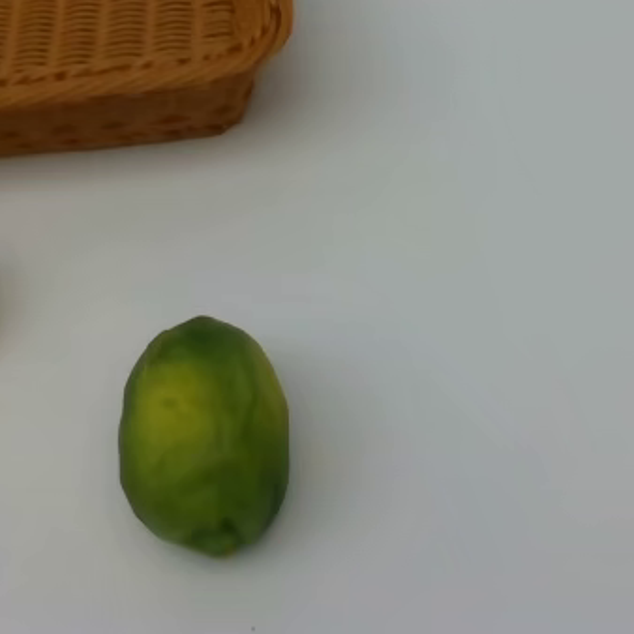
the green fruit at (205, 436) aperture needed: 0.06 m
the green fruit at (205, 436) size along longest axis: 0.08 m
